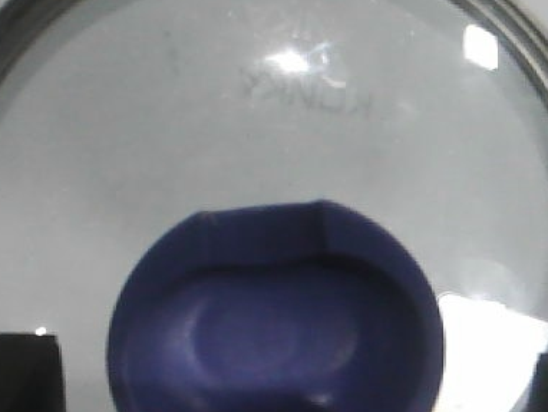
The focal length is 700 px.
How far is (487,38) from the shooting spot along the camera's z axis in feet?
0.56

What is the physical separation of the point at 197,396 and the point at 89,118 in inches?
3.05

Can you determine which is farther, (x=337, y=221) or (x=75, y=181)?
(x=75, y=181)

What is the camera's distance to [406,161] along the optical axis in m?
0.18

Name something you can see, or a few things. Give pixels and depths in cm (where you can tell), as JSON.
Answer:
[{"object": "blue-purple knob", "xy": [271, 348], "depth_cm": 13.2}, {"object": "glass lid", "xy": [271, 102]}]

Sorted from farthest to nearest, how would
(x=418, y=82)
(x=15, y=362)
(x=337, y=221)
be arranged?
(x=418, y=82) → (x=337, y=221) → (x=15, y=362)

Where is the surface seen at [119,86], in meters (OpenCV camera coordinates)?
(-0.037, -0.029, 0.173)

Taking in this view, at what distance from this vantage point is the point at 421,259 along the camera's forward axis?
0.593 ft

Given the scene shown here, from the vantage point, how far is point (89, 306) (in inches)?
7.27

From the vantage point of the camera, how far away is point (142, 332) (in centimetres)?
12.6

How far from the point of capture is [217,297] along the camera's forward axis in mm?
130

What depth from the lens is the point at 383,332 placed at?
129 millimetres

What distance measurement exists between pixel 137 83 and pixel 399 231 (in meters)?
0.07

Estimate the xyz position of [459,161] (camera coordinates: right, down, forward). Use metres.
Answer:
(0.047, -0.011, 0.177)

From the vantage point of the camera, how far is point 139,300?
4.93 inches

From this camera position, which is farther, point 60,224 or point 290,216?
point 60,224

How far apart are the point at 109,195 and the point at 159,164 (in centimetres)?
1.5
